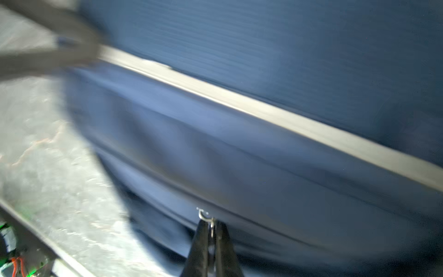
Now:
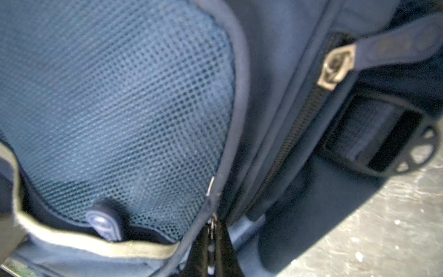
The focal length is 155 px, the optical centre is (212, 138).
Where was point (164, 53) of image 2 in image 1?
out of view
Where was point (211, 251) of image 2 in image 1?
on the gripper
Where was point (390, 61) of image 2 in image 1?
out of view
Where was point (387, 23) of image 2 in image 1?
out of view
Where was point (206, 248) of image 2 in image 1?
on the gripper
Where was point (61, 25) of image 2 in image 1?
out of view
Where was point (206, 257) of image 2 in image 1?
on the gripper
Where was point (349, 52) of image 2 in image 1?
out of view
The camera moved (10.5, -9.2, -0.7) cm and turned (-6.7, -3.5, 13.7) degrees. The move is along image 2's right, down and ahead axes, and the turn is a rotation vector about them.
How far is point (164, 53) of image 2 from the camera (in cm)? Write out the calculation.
Same point in image 1: out of view, so can't triangulate
Depth by eye ≈ 5.2 cm
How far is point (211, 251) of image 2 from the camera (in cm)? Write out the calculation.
Same point in image 1: it moves with the camera, so can't triangulate
Depth by eye ≈ 7.0 cm
